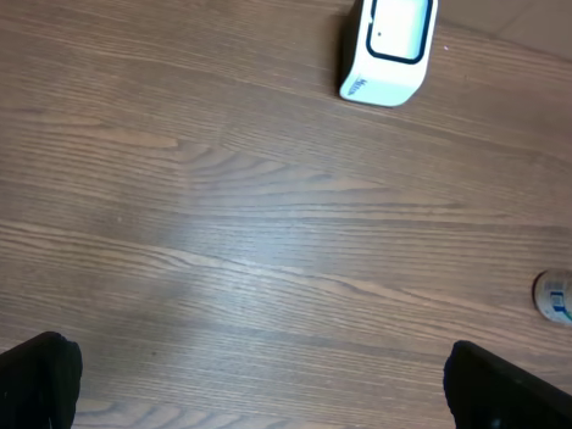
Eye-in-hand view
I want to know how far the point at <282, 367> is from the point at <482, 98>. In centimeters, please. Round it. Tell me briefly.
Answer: The distance of the point at <282, 367> from the point at <482, 98> is about 45cm.
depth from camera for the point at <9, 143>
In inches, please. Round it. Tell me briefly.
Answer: In camera coordinates, the point at <9, 143> has a depth of 15in.
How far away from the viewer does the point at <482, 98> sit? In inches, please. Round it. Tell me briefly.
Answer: From where the picture was taken, the point at <482, 98> is about 22in away.
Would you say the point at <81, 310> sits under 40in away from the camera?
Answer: Yep
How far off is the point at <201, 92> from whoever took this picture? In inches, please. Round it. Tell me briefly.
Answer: Along the camera's viewing axis, the point at <201, 92> is 18in out.
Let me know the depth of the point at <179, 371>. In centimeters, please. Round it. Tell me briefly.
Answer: The point at <179, 371> lies at roughly 41cm from the camera.
